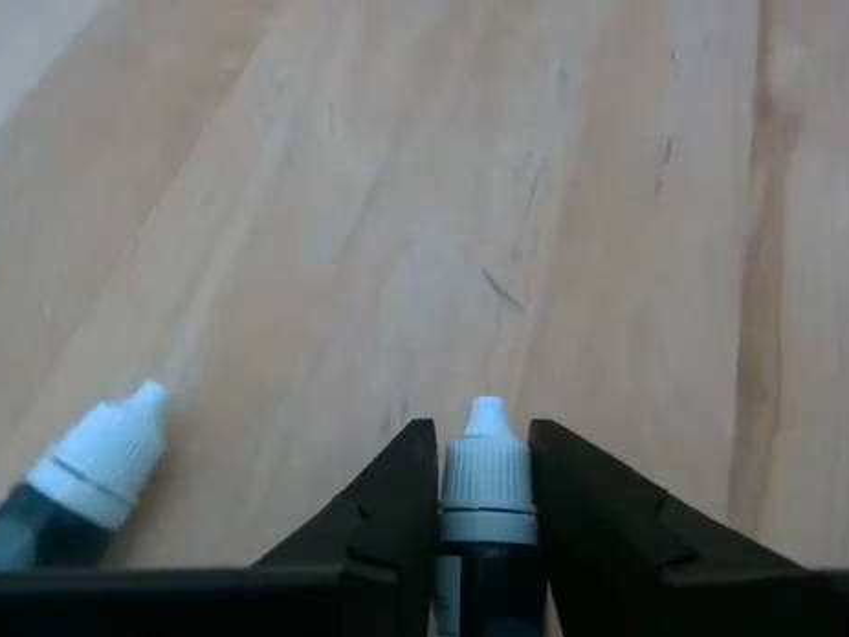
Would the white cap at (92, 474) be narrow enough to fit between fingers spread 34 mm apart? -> yes
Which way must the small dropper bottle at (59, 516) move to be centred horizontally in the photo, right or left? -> right
